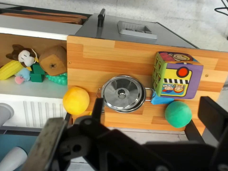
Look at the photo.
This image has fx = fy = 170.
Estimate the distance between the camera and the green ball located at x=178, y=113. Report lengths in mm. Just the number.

413

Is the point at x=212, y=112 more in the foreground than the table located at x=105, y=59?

Yes

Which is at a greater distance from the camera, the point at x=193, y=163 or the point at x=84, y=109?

point at x=84, y=109

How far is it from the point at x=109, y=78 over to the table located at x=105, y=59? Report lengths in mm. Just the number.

50

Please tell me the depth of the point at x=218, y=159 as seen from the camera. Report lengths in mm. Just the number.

71

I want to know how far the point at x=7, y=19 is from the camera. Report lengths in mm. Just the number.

422

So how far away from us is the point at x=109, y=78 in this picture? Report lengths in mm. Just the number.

429

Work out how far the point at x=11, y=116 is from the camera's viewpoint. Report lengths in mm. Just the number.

486

